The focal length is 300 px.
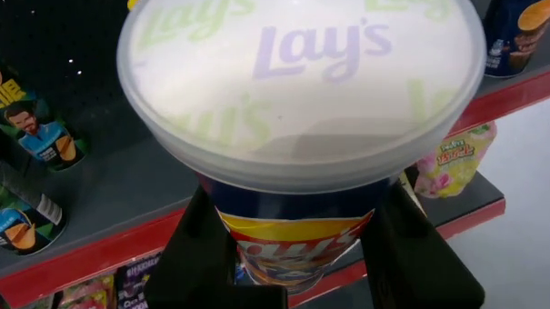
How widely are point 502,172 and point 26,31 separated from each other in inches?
66.41

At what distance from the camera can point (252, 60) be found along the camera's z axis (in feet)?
0.20

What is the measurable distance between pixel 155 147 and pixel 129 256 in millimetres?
153

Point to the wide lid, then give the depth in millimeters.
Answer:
(300, 81), 57 millimeters

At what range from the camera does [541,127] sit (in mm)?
1467

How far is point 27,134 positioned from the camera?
1.253ft

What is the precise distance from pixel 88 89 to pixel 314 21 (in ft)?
1.86

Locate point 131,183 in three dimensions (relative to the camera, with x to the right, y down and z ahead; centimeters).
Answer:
(-18.9, 3.8, 38.7)

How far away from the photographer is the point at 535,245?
113.9 cm

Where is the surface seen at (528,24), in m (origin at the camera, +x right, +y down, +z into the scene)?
(0.298, -0.153, 0.356)

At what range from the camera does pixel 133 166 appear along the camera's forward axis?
0.41m

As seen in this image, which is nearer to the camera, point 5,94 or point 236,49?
point 236,49

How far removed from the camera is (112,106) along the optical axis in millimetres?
526

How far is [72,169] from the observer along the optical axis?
42.9 centimetres

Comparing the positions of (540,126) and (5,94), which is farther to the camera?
(540,126)

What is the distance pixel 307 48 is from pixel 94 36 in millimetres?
528

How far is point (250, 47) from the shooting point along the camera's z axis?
6.1 centimetres

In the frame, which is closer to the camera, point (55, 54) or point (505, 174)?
point (55, 54)
